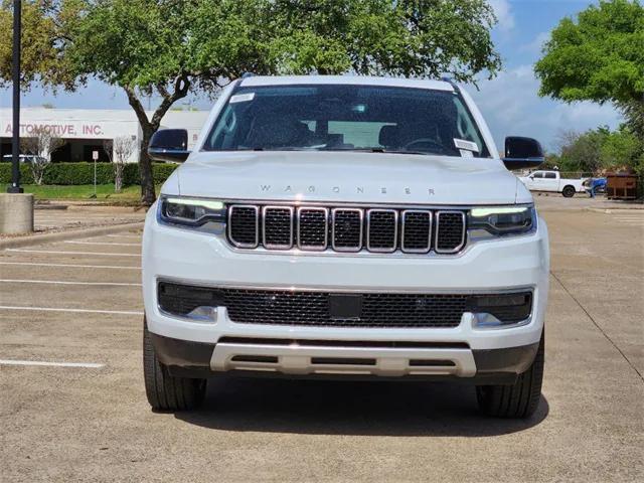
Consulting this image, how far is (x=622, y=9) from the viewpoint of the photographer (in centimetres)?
5416

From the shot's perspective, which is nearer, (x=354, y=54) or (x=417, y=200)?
(x=417, y=200)

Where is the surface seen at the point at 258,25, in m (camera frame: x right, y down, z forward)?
(-1.78, -6.00, 27.39)

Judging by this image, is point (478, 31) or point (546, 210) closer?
point (478, 31)

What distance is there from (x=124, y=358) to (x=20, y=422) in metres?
1.74

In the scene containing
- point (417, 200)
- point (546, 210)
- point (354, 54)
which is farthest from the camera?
point (546, 210)

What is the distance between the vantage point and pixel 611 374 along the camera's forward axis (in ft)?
21.8

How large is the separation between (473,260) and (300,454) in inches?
48.0

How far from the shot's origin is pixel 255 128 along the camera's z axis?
5902mm

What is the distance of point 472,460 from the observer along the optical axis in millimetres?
4602

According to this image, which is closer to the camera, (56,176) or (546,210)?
(546,210)

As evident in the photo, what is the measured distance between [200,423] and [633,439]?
223cm

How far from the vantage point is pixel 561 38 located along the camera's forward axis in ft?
179

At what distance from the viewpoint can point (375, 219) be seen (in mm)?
4559

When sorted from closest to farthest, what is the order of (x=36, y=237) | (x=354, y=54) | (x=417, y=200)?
1. (x=417, y=200)
2. (x=36, y=237)
3. (x=354, y=54)

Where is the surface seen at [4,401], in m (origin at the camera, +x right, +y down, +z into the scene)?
(-1.78, 0.90, 5.52)

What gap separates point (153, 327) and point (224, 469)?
806mm

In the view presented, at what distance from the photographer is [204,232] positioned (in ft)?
15.2

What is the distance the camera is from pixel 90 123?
68688 millimetres

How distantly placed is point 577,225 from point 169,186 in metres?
21.4

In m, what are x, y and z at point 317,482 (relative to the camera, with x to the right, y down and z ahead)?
(-0.02, 1.03, 4.23)

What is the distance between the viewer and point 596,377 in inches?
257

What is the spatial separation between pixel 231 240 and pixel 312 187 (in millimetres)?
450
